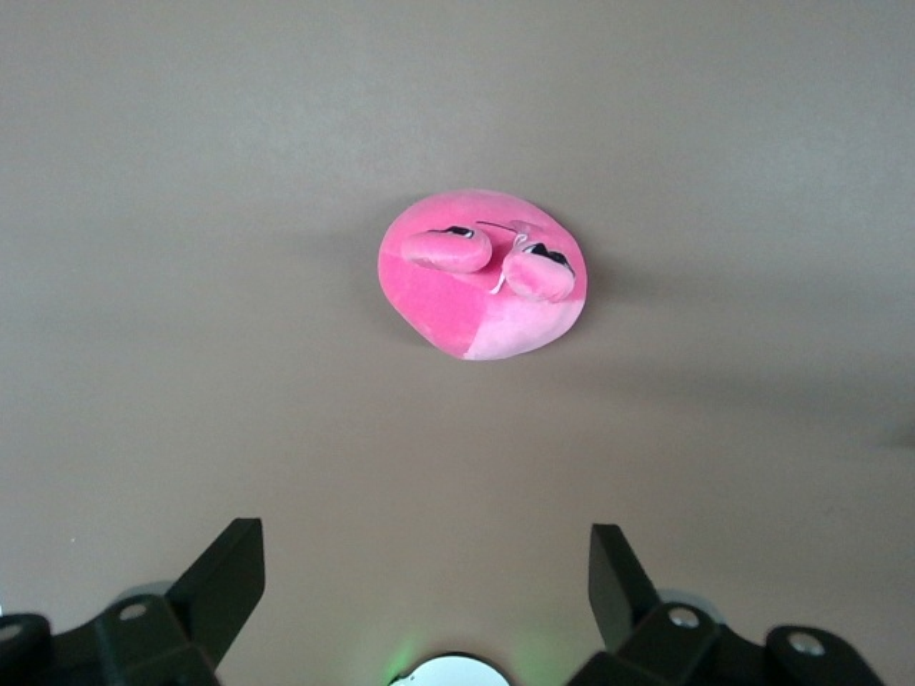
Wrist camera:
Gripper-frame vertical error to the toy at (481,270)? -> You'd move 98 millimeters up.
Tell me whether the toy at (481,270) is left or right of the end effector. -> Going by the photo, right.
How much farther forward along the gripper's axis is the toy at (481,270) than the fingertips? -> Around 254 millimeters forward.
